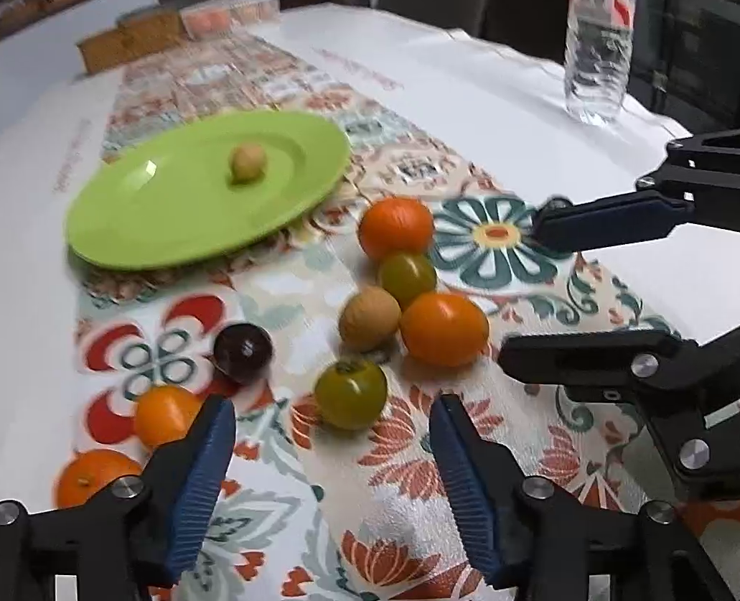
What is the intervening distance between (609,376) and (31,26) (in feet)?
7.154

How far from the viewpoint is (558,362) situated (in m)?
0.118

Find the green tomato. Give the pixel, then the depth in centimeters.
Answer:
[352, 392], 15.7 centimeters

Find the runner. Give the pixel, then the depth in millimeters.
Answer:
(336, 556), 134 millimeters

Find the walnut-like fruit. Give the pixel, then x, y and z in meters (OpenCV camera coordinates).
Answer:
(370, 317), at (0.000, 0.007, 0.185)

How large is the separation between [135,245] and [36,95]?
194.1 cm

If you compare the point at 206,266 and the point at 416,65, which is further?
the point at 416,65

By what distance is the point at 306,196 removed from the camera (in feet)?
0.844

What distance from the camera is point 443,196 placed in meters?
0.283

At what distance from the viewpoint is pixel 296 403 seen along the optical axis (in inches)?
7.07

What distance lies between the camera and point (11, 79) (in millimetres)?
1266

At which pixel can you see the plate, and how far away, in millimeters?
(200, 194), 298 millimeters

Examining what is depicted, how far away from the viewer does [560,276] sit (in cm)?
22.5

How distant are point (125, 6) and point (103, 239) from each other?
1.857 meters

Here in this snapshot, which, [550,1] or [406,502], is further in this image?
[550,1]

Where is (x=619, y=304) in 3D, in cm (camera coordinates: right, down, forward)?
(13.3, 0.3, 20.8)

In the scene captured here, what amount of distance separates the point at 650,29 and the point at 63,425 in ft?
8.913

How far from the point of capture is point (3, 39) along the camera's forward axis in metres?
1.140

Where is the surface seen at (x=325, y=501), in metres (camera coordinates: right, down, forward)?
(-0.015, 0.073, 0.149)

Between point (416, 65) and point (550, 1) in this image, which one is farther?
point (550, 1)

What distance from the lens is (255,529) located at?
0.462 feet
